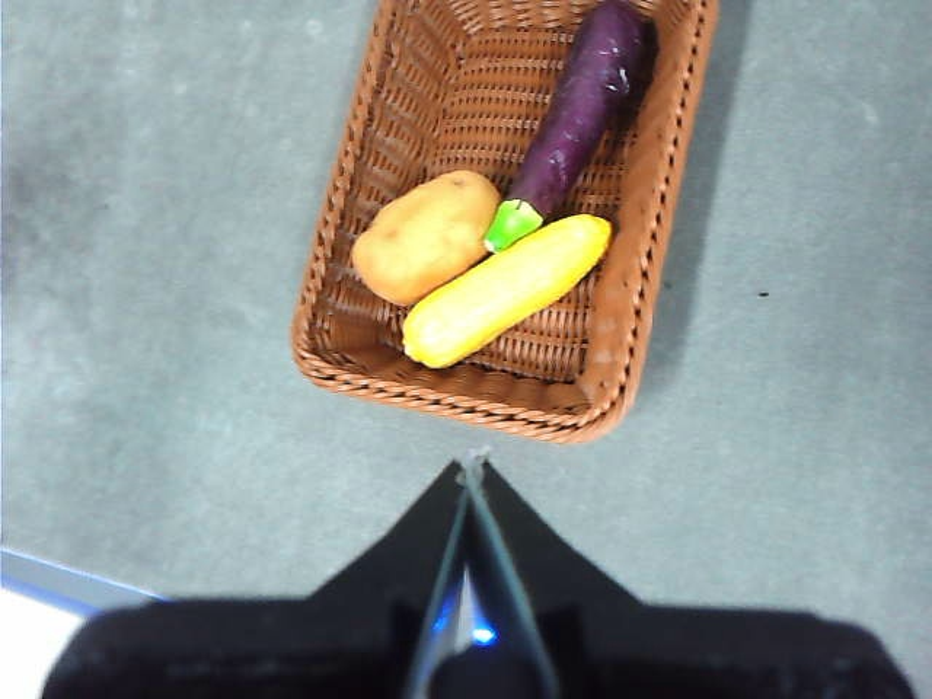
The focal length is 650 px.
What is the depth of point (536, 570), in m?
0.086
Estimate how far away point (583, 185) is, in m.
0.403
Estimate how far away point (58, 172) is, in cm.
49.9
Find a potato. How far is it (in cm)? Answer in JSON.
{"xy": [425, 235], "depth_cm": 35.2}
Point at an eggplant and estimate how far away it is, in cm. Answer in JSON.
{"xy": [581, 104], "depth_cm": 36.2}
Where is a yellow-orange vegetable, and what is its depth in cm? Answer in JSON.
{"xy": [506, 289], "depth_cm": 35.7}
